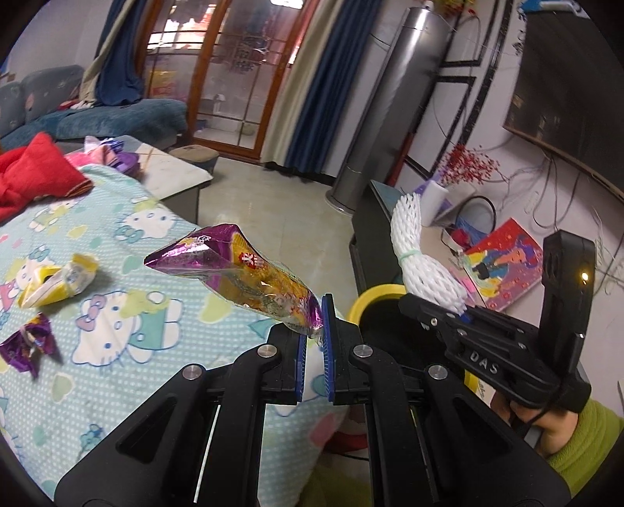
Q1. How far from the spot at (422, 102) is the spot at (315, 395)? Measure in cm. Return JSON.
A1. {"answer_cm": 197.7}

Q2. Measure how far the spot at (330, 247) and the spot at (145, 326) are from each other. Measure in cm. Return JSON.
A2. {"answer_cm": 128.0}

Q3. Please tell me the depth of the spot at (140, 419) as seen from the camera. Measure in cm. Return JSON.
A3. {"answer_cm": 4.0}

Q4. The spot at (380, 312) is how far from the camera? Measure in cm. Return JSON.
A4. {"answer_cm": 43.6}

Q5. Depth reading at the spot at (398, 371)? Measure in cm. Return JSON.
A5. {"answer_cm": 6.6}

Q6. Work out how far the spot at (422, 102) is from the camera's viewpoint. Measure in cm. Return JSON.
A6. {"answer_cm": 146.1}

